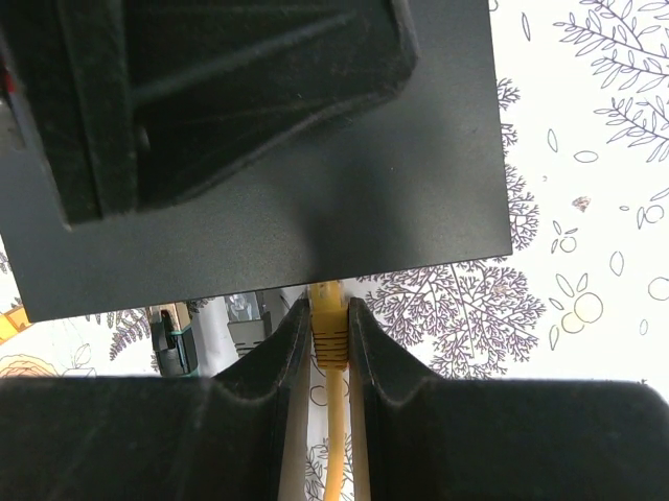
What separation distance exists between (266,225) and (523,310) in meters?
0.095

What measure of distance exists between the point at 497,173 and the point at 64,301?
14.3 centimetres

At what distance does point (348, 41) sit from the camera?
3.17 inches

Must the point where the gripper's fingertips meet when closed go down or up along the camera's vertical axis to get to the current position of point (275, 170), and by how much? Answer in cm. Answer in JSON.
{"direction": "up", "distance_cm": 4.4}

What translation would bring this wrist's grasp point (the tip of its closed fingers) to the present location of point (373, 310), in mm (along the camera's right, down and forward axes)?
(16, 1, 3)

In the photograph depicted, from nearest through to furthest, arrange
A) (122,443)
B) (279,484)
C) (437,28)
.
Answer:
(122,443) → (279,484) → (437,28)

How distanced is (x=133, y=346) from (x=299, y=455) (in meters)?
0.107

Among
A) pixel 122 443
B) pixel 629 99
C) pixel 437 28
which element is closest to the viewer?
pixel 122 443

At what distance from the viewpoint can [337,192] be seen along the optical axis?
12.0 centimetres

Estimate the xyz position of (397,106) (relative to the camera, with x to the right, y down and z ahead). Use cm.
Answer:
(1.7, -4.1, 11.3)

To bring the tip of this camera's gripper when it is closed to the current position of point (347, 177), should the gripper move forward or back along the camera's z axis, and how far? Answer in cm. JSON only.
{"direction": "back", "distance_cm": 3.0}

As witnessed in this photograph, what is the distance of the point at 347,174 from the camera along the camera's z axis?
119mm

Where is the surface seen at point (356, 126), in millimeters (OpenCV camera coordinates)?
(6, -36, 115)

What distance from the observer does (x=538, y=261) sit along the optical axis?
14.3cm

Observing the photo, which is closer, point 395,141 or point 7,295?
point 395,141

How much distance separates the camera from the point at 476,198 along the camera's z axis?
4.56 inches

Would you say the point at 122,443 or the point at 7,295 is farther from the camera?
the point at 7,295

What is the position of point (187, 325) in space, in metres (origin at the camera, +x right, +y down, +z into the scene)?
(-0.056, 0.027, 0.155)

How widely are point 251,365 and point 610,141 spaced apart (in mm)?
132

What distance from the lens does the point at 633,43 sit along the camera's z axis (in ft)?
0.415

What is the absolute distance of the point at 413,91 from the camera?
112 millimetres

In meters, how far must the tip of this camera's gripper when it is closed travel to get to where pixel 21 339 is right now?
0.133

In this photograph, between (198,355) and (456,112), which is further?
(198,355)

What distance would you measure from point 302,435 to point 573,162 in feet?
0.394

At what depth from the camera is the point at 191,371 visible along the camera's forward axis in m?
0.157

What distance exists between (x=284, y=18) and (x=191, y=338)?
125 millimetres

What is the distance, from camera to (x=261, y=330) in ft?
0.501
